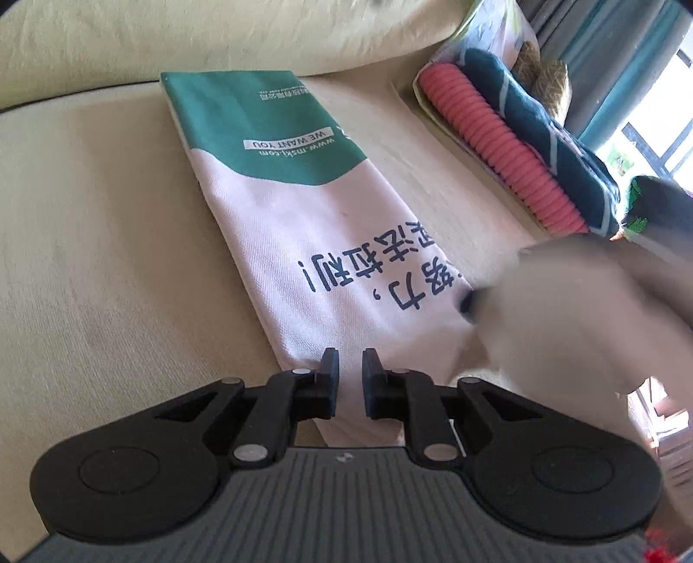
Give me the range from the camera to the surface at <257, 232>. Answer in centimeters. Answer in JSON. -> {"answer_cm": 17.8}
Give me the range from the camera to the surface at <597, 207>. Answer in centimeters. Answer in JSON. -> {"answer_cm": 43.8}
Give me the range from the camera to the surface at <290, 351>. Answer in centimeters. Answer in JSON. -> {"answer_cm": 15.1}
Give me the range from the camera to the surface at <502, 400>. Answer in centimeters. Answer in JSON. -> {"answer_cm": 8.1}
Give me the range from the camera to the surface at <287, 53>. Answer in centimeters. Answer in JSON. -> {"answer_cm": 33.6}
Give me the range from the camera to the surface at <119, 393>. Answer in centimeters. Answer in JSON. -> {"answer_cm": 11.2}
